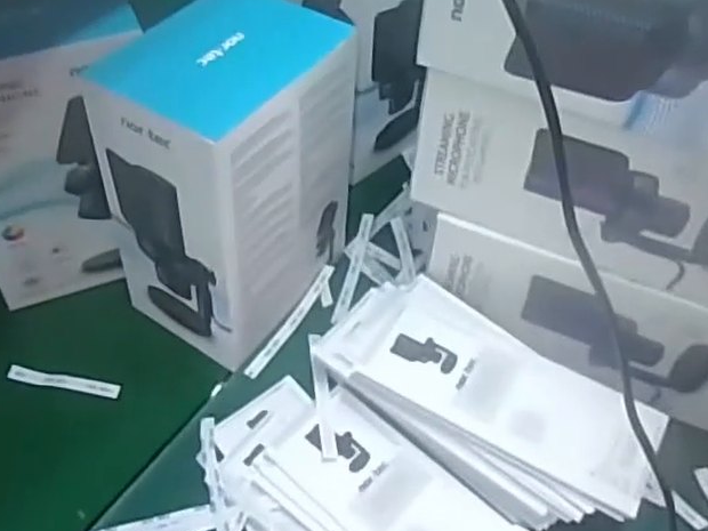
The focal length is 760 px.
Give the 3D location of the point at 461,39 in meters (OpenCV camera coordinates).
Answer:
(0.059, -0.130, 0.432)

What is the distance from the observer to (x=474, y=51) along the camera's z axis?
1.427 feet

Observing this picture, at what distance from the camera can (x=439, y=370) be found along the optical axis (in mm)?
521

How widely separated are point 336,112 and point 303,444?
0.744ft

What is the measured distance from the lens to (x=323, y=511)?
1.631 feet

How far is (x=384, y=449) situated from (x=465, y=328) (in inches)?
3.93

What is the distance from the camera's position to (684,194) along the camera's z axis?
0.452m

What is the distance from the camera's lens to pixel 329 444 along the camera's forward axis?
52.2 centimetres

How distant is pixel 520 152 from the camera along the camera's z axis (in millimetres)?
480

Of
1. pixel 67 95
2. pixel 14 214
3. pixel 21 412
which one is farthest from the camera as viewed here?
pixel 21 412

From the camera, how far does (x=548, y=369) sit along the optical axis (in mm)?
522

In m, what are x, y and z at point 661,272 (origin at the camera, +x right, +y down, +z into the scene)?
(0.186, 0.002, 0.495)

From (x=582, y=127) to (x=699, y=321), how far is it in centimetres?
15.8

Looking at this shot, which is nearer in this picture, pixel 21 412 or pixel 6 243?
pixel 6 243

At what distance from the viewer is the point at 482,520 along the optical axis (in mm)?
499

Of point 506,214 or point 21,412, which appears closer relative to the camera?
point 506,214

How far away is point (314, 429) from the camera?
1.735 feet

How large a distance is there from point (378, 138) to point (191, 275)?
252 mm

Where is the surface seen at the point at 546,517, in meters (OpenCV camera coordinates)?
(0.112, 0.150, 0.488)

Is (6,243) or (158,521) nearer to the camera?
(158,521)

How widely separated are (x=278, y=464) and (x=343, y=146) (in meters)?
0.226

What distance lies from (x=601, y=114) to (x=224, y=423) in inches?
12.66

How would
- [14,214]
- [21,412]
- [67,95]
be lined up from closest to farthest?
[67,95], [14,214], [21,412]
